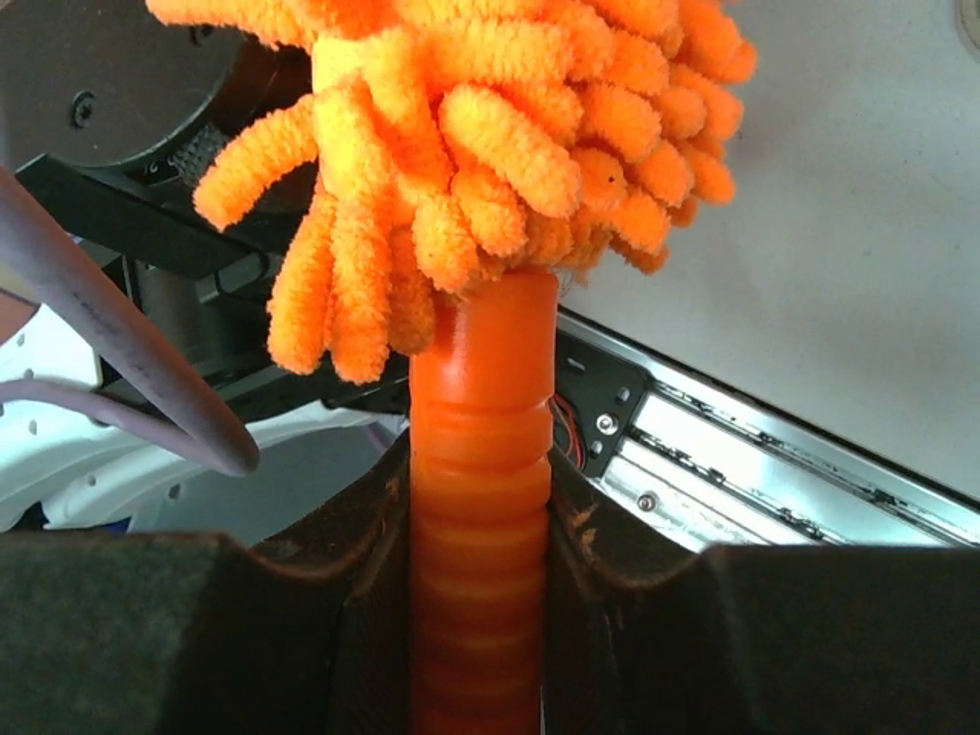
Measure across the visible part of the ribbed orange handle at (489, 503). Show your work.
True size ≈ 2.2 cm
Edge pixels: (413, 501), (544, 506)
Size in pixels = √((544 − 413)² + (506 − 501)²) = 131 px
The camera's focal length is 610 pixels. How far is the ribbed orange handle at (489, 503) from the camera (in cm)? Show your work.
Depth = focal length × true size ÷ size in pixels = 610 × 2.2 ÷ 131 = 10.2 cm
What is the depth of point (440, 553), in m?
0.098
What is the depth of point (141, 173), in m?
0.107
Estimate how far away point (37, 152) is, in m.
0.104
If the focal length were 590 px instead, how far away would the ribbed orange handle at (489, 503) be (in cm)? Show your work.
Depth = focal length × true size ÷ size in pixels = 590 × 2.2 ÷ 131 = 9.9 cm
